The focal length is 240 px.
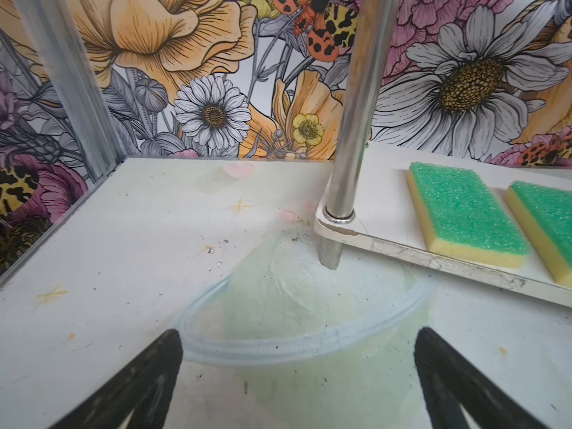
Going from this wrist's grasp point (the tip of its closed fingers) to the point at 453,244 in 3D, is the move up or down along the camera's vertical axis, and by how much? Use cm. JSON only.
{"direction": "up", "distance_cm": 2.7}

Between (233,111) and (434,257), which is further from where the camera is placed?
(233,111)

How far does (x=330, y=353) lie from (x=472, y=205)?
17.3 centimetres

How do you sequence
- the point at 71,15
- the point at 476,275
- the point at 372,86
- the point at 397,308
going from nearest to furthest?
the point at 372,86 < the point at 476,275 < the point at 397,308 < the point at 71,15

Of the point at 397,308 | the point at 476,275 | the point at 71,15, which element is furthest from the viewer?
the point at 71,15

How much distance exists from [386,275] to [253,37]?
0.36 metres

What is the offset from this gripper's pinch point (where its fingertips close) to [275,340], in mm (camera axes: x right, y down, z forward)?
(-13, 50, 110)

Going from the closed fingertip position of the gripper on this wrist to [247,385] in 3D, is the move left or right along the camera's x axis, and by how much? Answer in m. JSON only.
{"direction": "left", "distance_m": 0.032}

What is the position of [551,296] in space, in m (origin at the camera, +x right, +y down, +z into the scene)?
(0.202, 0.058, 0.174)

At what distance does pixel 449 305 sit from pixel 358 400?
0.13m

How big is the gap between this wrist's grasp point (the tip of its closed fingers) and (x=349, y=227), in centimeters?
13.2

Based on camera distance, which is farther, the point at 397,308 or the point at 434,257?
the point at 397,308

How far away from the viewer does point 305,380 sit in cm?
18.5

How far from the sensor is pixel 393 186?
260 millimetres

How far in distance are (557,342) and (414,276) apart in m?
0.12

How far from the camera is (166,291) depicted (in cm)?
23.8

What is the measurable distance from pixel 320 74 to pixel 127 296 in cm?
38.3

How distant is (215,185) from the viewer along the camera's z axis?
370 mm

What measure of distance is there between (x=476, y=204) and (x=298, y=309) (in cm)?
18.5

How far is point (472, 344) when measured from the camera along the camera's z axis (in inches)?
7.99

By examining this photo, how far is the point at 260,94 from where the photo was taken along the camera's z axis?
408mm

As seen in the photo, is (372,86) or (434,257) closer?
(372,86)

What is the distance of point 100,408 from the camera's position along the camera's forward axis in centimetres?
6.5

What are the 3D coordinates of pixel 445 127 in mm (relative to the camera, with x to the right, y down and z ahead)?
(307, -157, 440)

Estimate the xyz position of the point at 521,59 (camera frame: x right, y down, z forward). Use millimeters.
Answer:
(392, -242, 371)

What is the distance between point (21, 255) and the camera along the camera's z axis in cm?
31.9

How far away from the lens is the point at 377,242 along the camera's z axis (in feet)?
0.67
